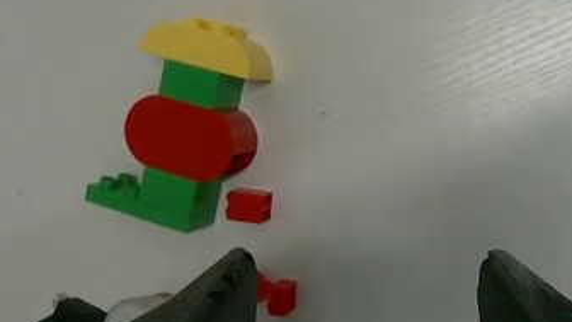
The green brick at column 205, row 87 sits 0.206 meters from the gripper's fingertips.
